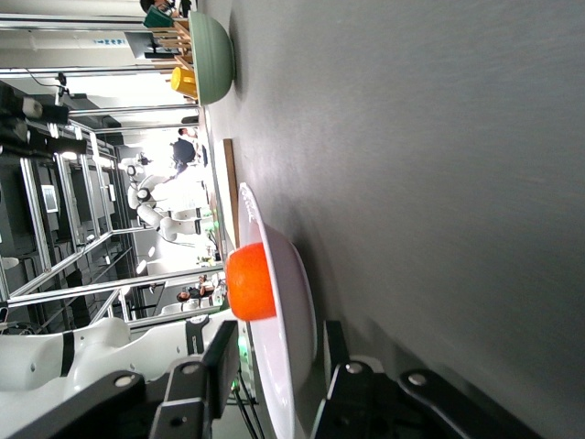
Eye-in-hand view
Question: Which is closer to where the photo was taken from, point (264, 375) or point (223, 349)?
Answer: Point (223, 349) is closer to the camera.

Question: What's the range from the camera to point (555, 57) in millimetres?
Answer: Somewhere near 70 millimetres.

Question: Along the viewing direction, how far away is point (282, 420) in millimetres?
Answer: Roughly 278 millimetres.

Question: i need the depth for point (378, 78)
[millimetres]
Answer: Looks like 136 millimetres.

